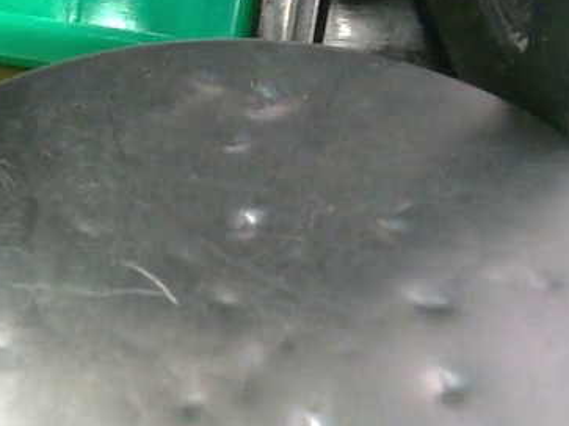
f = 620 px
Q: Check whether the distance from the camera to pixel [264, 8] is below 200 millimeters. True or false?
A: True
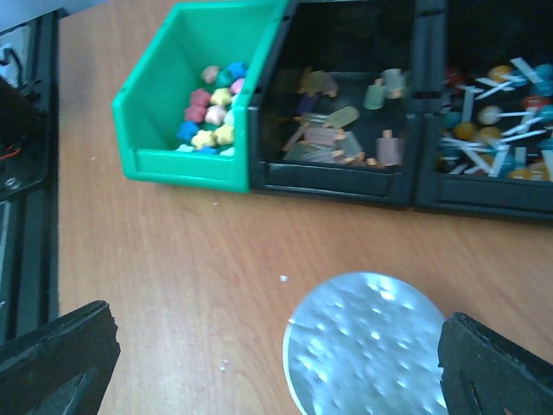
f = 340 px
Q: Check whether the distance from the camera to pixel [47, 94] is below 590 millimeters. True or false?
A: True
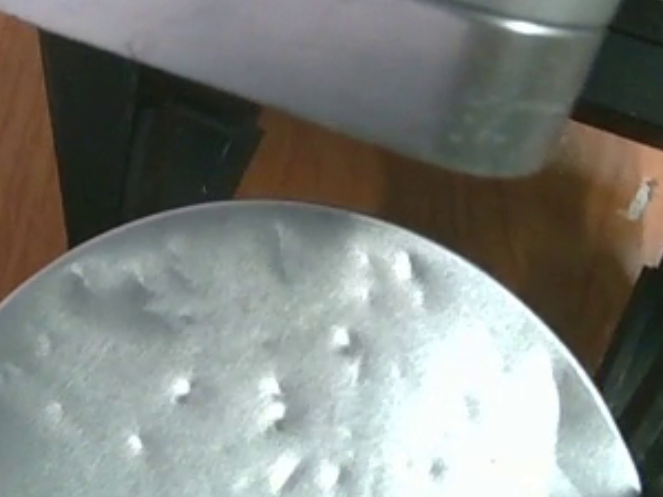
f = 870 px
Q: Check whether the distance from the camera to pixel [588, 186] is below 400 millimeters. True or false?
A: True
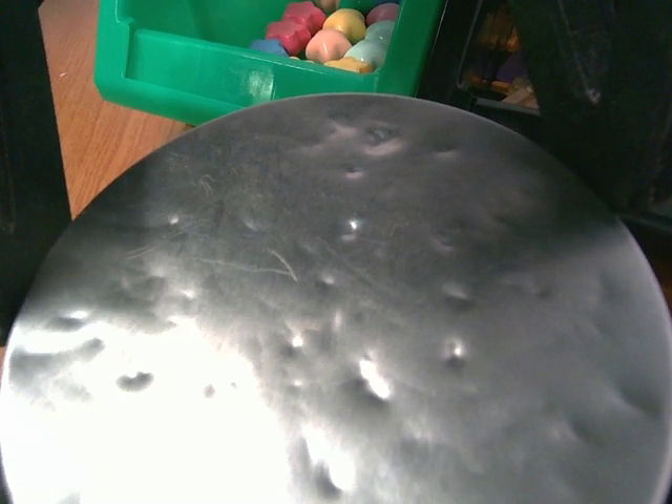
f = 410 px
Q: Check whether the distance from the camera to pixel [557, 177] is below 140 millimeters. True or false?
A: True
